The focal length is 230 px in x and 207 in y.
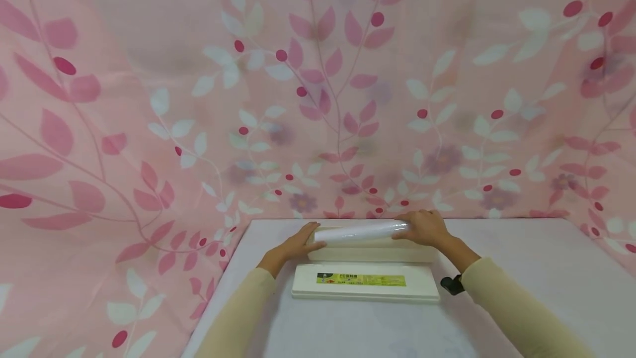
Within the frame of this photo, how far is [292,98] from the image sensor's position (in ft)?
1.790

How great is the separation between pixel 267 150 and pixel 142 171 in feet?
1.025

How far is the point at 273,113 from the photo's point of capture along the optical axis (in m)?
0.580

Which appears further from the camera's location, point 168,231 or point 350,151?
point 350,151

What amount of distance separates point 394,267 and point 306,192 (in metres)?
0.341

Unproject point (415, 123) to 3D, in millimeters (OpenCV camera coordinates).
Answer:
(229, -148, 554)

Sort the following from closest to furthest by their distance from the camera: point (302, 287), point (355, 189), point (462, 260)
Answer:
point (462, 260) → point (302, 287) → point (355, 189)

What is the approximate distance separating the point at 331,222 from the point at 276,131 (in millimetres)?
337

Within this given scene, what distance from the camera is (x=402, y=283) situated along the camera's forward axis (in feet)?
1.781

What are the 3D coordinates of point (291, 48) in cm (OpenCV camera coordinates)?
(-5.8, -29.9, 47.8)

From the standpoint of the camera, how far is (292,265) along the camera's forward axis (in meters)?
0.676

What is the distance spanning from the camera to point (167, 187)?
0.447 meters

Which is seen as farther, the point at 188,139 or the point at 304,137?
the point at 304,137

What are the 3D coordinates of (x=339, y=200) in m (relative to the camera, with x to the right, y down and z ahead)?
(0.063, 0.076, 0.742)

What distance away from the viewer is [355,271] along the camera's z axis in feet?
1.913

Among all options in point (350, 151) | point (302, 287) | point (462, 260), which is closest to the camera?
point (462, 260)

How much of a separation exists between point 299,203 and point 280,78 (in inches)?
16.67

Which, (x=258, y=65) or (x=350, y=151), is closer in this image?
(x=258, y=65)

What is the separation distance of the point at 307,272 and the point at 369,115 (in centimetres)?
46.1

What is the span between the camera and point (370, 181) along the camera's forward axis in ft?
2.247

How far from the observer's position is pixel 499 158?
0.598m

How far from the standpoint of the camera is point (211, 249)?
626 mm

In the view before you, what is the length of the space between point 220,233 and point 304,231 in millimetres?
238
